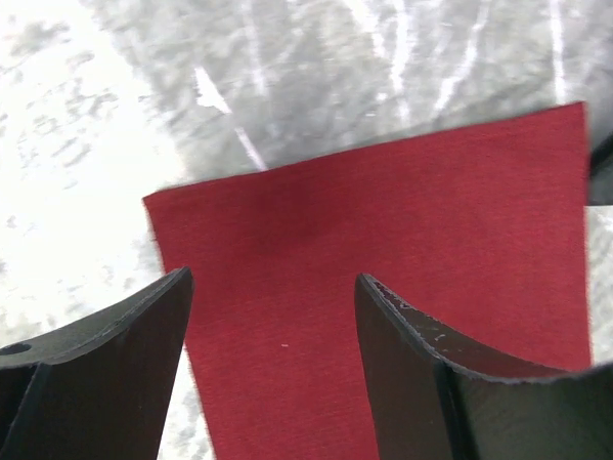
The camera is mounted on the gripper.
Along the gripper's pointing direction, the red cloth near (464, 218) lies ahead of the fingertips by 0.080 m.
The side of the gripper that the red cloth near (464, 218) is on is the right.
